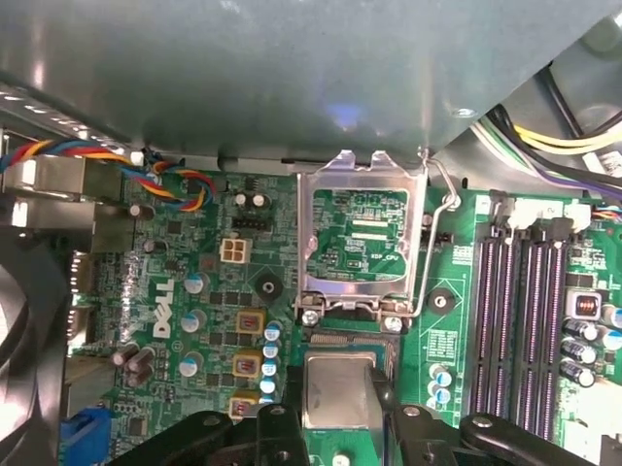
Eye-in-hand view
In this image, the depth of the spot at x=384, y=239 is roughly 17 cm.
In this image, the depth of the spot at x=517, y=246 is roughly 16 cm.
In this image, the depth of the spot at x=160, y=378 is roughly 17 cm.
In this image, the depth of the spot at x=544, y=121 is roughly 17 cm.
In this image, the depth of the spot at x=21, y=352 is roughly 11 cm.
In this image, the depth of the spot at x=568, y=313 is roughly 16 cm.
